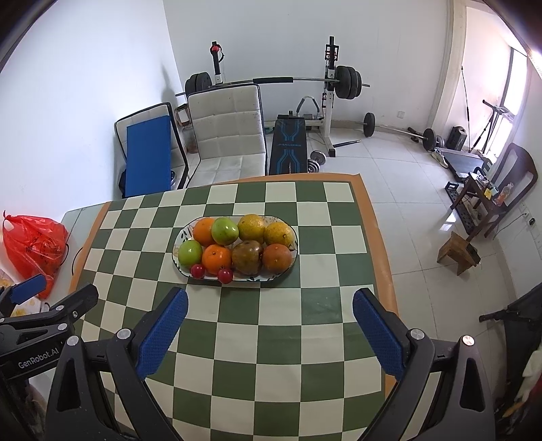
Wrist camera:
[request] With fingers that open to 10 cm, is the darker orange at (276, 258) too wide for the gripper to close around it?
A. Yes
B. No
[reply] B.
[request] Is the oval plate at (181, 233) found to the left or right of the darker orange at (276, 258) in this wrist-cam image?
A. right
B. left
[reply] B.
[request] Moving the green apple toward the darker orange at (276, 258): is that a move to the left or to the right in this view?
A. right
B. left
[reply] A.
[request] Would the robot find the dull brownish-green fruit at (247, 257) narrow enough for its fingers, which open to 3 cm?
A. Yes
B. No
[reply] B.
